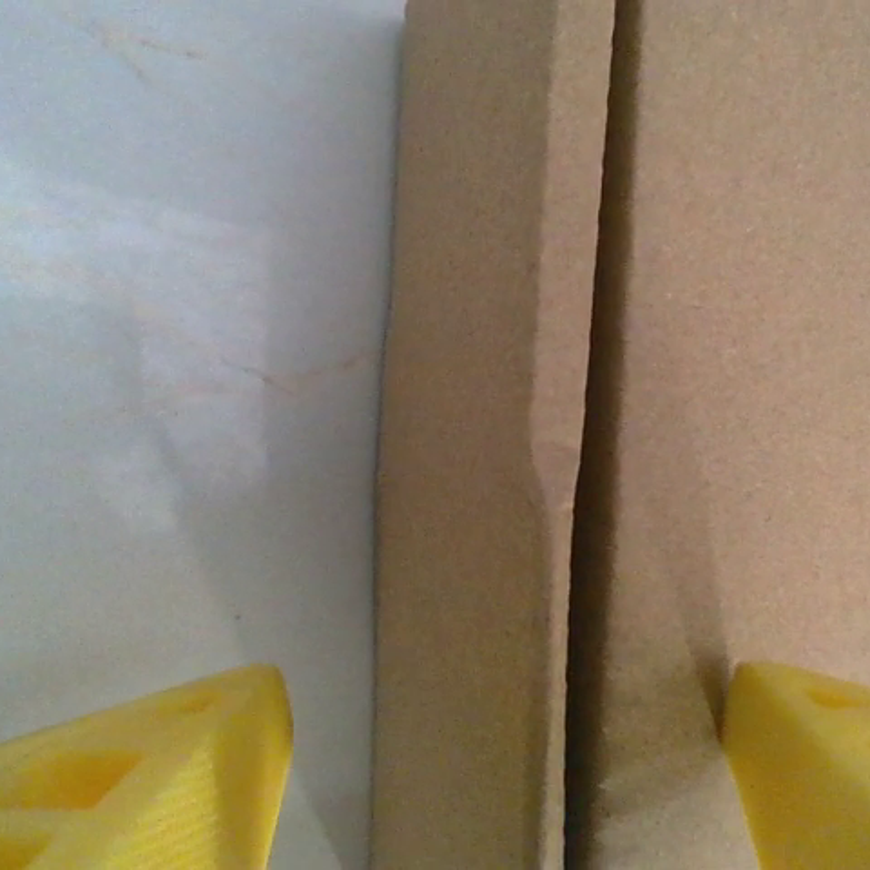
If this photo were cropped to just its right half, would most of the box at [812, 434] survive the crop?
Yes
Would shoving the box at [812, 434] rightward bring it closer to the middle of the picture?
No
